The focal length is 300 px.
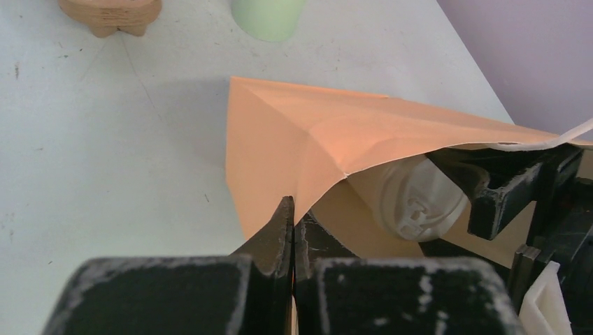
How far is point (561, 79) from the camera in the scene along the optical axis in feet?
1.916

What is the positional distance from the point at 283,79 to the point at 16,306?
388 mm

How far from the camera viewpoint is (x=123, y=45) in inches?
15.13

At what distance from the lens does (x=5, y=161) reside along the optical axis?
0.962 ft

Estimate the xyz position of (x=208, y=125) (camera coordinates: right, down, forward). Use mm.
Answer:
(-113, -55, 382)

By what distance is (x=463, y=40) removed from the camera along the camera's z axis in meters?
0.726

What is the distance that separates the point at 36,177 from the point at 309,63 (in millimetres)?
381

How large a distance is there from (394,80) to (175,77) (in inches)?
14.48

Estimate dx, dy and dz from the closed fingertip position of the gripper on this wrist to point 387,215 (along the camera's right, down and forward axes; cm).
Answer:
(7.6, 2.1, 10.1)

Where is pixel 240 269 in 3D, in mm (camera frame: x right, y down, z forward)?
(-7, 12, 34)

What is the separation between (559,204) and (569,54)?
605mm

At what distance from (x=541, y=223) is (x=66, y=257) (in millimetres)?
369

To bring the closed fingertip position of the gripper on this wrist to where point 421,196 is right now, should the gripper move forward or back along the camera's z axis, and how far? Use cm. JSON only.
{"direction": "forward", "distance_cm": 9.9}

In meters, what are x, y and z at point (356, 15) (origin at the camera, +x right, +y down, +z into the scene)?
(0.112, -0.294, 0.573)

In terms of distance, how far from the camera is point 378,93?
0.508 metres

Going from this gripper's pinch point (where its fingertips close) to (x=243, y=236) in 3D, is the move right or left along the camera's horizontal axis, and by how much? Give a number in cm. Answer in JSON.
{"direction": "left", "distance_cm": 6.1}

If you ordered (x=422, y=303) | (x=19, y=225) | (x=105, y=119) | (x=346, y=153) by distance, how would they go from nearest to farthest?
(x=422, y=303) → (x=346, y=153) → (x=19, y=225) → (x=105, y=119)

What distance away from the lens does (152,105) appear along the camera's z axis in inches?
14.43

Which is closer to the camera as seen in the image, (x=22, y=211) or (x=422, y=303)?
(x=422, y=303)

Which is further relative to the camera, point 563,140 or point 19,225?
point 19,225

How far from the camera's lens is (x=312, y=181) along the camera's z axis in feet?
0.412

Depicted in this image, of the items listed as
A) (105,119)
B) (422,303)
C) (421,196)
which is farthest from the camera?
(105,119)

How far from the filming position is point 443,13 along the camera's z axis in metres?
0.691

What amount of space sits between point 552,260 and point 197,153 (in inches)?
13.19

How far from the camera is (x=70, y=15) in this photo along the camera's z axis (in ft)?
1.071

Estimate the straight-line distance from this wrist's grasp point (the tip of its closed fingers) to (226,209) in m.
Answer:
0.217

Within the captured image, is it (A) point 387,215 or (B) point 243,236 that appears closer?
(A) point 387,215
